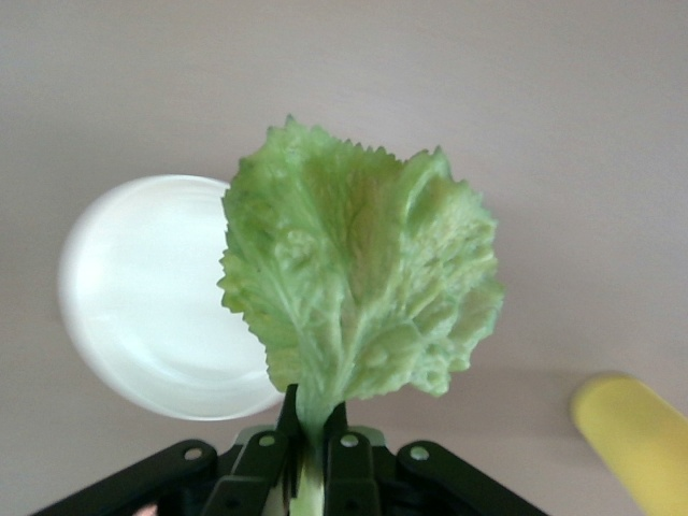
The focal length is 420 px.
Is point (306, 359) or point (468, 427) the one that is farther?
point (468, 427)

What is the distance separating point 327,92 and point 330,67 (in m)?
0.02

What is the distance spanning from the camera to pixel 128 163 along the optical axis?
1.043 feet

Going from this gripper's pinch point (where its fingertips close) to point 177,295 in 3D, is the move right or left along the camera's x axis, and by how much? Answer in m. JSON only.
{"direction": "left", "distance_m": 0.126}

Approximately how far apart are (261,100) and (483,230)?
22.1cm

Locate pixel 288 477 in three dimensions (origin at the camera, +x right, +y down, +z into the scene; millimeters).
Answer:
(-17, 64, 122)

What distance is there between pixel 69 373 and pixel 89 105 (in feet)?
0.76

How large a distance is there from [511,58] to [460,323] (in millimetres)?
227

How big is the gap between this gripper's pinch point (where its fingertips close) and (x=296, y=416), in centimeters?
3.1

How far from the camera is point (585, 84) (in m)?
0.29

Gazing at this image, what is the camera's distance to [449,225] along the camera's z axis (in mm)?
133

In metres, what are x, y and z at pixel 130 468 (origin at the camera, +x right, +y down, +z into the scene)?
(-0.054, 0.053, 0.104)

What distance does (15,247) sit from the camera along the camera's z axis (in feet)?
1.12

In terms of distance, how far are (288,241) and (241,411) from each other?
256mm

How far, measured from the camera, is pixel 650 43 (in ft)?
0.92

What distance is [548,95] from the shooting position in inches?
11.43

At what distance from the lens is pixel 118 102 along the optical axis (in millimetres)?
308

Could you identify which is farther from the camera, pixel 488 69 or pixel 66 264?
pixel 66 264

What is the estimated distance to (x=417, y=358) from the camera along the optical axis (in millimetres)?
138

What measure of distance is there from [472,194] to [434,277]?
31 mm

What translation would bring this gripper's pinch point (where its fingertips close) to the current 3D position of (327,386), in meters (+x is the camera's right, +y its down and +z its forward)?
(0.005, -0.019, -0.031)

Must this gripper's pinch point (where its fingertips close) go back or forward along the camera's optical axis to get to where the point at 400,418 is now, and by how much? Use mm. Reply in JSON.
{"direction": "forward", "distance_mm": 194}

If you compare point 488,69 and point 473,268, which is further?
point 488,69

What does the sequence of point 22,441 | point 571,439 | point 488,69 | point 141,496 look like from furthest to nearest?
1. point 22,441
2. point 571,439
3. point 488,69
4. point 141,496

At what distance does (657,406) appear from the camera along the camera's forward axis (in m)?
0.30

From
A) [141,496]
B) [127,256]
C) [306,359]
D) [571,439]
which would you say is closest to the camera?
[141,496]

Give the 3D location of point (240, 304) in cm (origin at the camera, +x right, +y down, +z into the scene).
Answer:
(-3.6, 1.5, 14.0)
